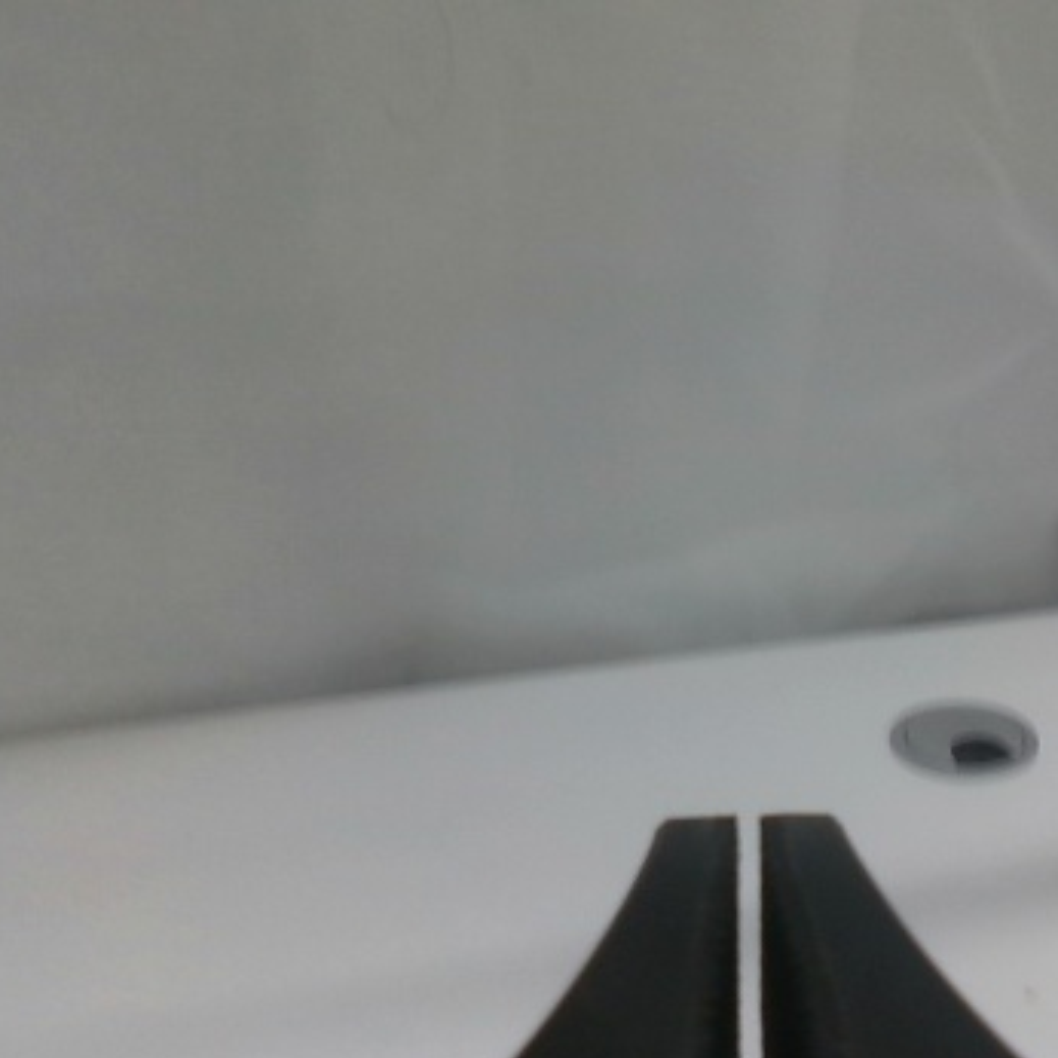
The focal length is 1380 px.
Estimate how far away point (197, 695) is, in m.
0.585
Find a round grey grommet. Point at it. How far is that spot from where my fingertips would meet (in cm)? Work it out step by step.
Where the fingertips would meet: pixel (768, 930), depth ≈ 11.9 cm
Round grey grommet: pixel (958, 738), depth ≈ 54.2 cm
Ahead = object depth - fingertip depth = 54.2 - 11.9 = 42.3 cm
Right of the fingertips ≈ 10.1 cm
Down from the fingertips ≈ 3.9 cm
Total distance = sqrt(ahead^2 + right^2 + down^2) = sqrt(42.3^2 + 10.1^2 + 3.9^2) = 43.7 cm
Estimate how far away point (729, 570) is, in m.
0.634
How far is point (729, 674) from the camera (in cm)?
60.0
